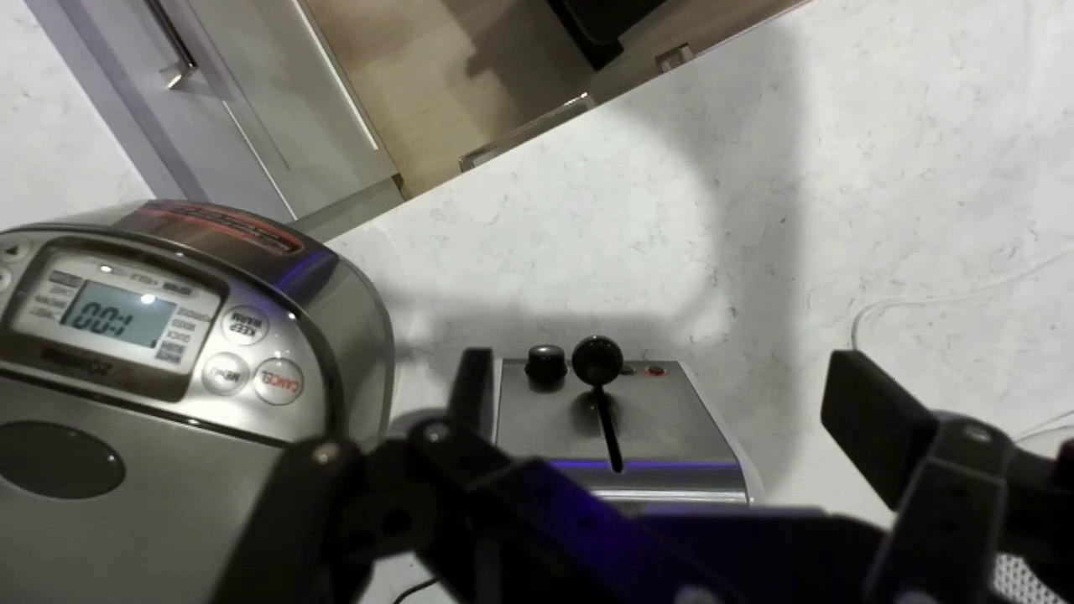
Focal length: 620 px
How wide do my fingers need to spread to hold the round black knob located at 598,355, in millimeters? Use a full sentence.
In reality, the round black knob located at 598,355 is 32 mm wide.
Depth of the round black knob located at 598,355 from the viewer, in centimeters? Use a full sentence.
The camera sees the round black knob located at 598,355 at a depth of 39.1 cm.
